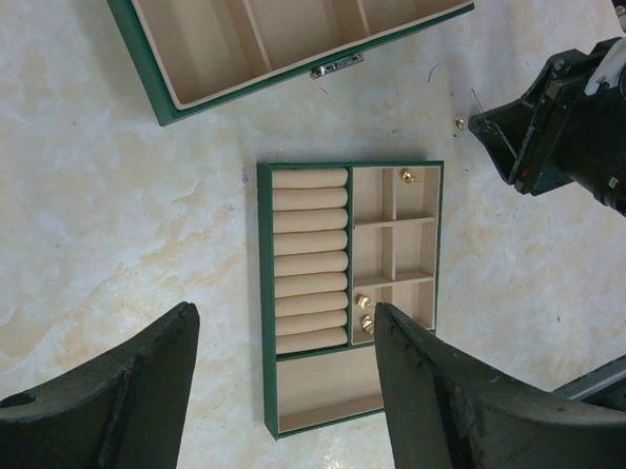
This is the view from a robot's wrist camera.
> In this image, how far are the gripper's fingertips from the green box seen at x=318, y=363? Tell me briefly.
252 millimetres from the fingertips.
